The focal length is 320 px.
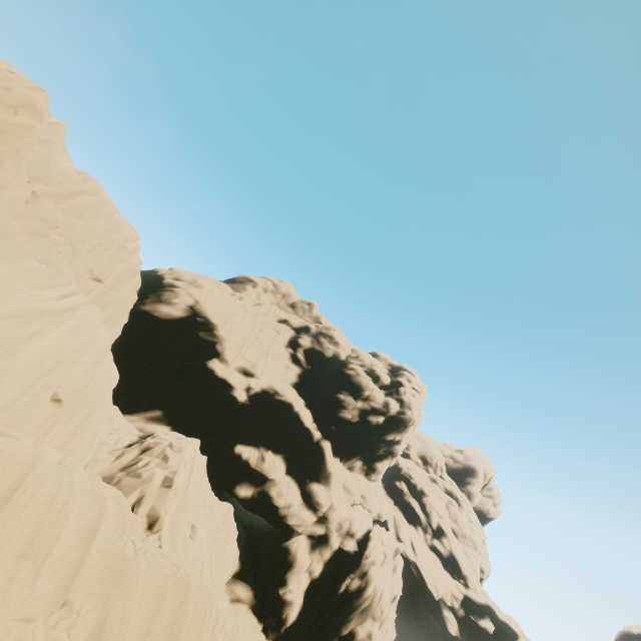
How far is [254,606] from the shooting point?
23.4 m

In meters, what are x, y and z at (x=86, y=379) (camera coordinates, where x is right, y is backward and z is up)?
(-8.78, -12.03, -2.20)

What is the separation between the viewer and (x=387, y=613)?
2980 centimetres

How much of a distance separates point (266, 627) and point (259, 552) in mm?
4674

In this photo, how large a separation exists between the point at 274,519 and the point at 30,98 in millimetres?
31053

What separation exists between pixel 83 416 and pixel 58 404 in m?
1.13

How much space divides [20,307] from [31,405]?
3129 millimetres

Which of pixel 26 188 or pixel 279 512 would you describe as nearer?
pixel 26 188

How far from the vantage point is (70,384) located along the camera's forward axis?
11.5m

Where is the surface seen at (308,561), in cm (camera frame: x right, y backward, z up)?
(-94, -2614, -1965)

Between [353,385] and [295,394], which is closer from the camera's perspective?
[295,394]

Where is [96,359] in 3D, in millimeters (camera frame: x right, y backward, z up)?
(-9123, -13062, -1572)

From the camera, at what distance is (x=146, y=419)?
28078mm

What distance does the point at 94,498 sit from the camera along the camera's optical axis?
7457 millimetres

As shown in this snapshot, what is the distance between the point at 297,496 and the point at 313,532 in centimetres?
312

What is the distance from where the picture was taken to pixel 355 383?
39250 millimetres

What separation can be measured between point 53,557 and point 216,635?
928 centimetres

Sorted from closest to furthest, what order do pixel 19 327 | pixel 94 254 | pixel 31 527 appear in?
1. pixel 31 527
2. pixel 19 327
3. pixel 94 254

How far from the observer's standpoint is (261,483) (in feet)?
95.2

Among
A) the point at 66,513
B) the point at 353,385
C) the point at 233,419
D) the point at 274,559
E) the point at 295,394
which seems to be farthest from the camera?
the point at 353,385

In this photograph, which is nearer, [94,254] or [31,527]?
[31,527]

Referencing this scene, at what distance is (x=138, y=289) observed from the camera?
103ft

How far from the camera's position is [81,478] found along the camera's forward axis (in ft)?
24.9
